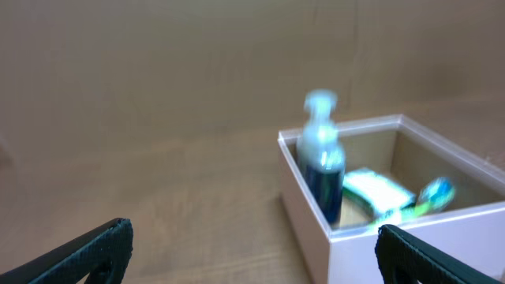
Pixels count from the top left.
the bottle @ (319, 149) separation from fingertips	22 centimetres
